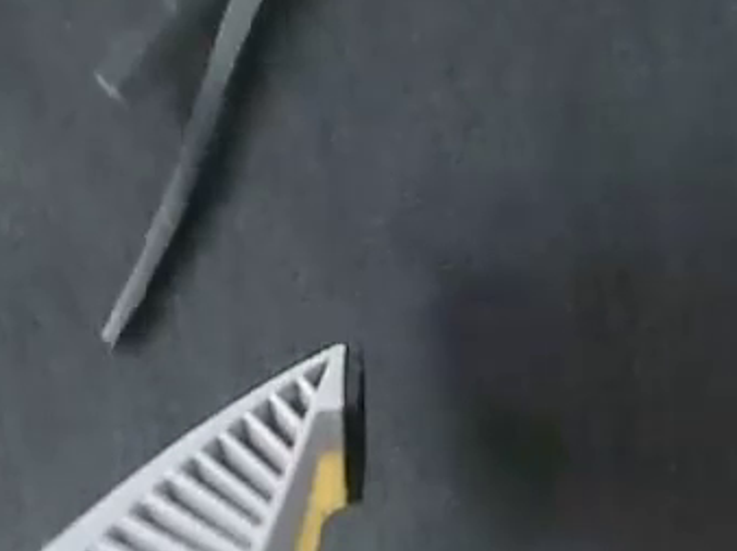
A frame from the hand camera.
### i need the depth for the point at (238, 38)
15.1 centimetres.

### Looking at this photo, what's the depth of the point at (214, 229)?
15.3 centimetres.

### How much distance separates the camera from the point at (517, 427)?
13.8 centimetres.

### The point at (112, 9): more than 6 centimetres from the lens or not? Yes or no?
Yes.

